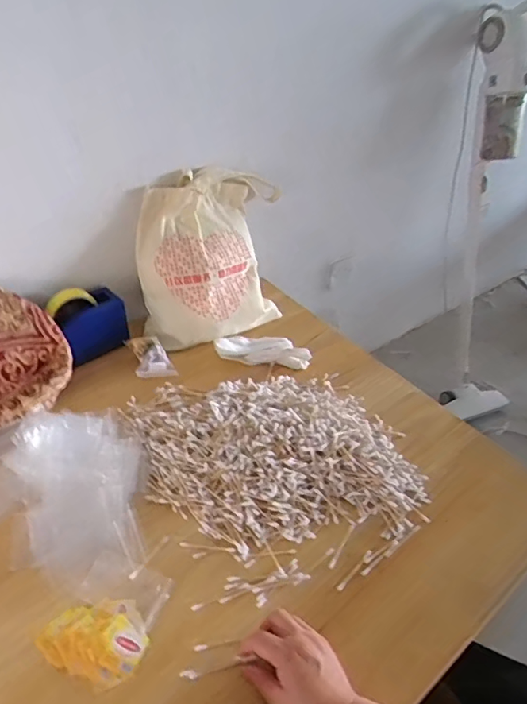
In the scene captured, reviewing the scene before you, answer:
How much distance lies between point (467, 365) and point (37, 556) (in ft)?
4.558

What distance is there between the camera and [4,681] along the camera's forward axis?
0.529 m

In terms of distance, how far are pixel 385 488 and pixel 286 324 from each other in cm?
43.8

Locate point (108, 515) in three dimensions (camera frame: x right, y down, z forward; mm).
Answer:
(-204, 215, 669)

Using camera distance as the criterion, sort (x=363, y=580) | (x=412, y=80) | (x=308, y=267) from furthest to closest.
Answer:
(x=308, y=267)
(x=412, y=80)
(x=363, y=580)

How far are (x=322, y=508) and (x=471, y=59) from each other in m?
1.001

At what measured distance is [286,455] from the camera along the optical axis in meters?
0.732

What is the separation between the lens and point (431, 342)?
1.845m

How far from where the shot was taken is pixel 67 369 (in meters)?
0.806

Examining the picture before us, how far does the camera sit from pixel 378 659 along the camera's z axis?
0.580 meters

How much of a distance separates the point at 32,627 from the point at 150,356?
1.474ft

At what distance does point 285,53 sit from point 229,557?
4.013 ft

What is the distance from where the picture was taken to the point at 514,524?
0.760 m

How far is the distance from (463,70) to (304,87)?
41.2 centimetres

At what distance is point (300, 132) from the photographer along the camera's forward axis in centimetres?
151.6

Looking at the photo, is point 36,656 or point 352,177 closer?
point 36,656

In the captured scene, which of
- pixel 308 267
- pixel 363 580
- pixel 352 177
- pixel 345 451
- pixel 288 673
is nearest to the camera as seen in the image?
pixel 288 673

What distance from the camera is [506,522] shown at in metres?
0.758

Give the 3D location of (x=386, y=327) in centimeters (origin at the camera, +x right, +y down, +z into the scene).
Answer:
(49.3, -9.7, 202.9)

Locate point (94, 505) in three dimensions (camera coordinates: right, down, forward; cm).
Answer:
(-22.5, 20.4, 67.6)

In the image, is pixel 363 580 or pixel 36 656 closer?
pixel 36 656

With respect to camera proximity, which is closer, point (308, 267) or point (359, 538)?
point (359, 538)

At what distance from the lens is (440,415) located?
2.992 feet
